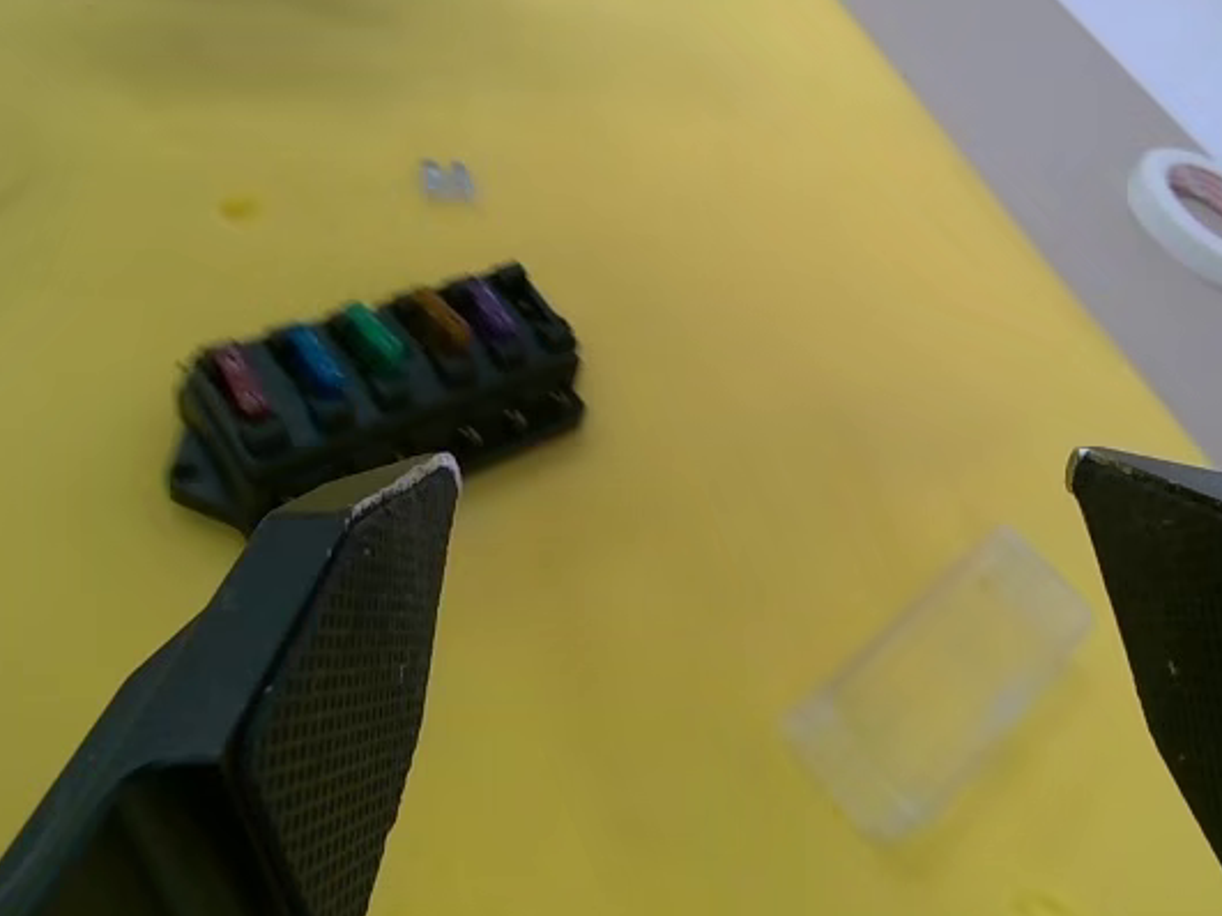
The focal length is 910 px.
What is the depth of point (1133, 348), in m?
0.407
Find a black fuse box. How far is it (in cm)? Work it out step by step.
Location: (463, 369)
Edges: (176, 451), (573, 342)
Apparent span = √((573 − 176)² + (451 − 342)²) = 412 px
Actual span ≈ 10.0 cm
Distance = focal length × actual span / apparent span = 910 × 10.0 / 412 = 22.1 cm
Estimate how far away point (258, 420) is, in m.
0.202
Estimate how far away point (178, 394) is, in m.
0.210
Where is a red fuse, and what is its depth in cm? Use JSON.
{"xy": [242, 387], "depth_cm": 20.3}
